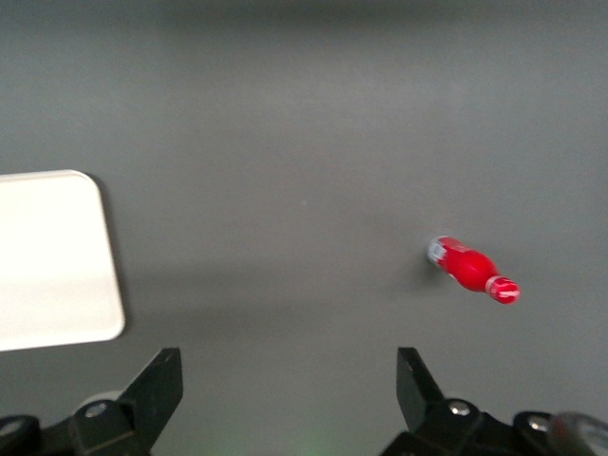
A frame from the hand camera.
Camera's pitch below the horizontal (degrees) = 79 deg
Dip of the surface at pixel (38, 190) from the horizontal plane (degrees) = 0 deg
